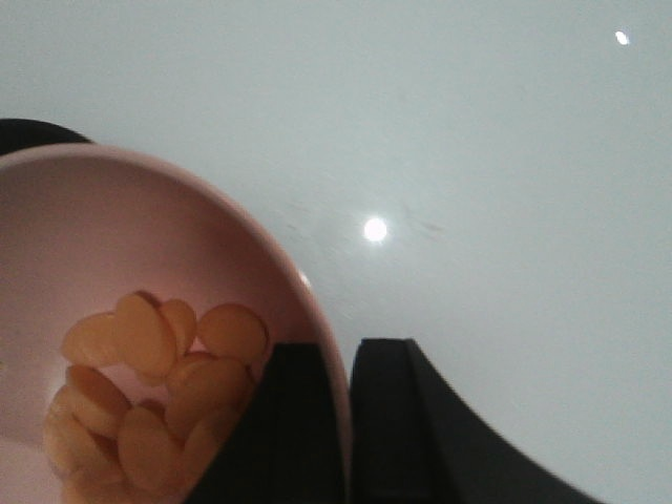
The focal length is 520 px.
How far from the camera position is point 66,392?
0.519 ft

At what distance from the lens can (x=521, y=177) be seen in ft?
1.14

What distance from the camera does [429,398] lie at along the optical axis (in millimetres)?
95

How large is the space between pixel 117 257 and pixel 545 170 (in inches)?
11.44

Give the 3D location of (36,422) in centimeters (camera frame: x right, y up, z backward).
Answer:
(-9.0, -5.5, -15.8)

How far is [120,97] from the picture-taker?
1.305ft

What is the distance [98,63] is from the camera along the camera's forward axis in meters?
0.41

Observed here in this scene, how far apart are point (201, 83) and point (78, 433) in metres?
0.30

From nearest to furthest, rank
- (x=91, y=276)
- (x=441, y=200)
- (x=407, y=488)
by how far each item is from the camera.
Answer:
(x=407, y=488) → (x=91, y=276) → (x=441, y=200)

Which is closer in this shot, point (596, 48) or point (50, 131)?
point (50, 131)

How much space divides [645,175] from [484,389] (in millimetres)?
185

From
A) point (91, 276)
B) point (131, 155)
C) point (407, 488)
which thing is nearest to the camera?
point (407, 488)

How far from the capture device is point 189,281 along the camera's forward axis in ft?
0.52

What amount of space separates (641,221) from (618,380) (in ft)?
0.35

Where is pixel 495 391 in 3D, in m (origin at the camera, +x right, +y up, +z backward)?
(0.088, -0.082, -0.283)

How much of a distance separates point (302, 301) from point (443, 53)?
0.33 m

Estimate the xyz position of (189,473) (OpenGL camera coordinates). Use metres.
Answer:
(-0.042, -0.069, -0.154)

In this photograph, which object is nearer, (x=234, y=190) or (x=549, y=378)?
(x=549, y=378)

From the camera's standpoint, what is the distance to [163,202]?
140mm

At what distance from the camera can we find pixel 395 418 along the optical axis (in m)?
0.09

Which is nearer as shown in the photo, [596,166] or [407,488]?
[407,488]

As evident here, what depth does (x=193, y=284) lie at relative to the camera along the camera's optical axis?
0.16 m

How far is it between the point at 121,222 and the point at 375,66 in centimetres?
30.2
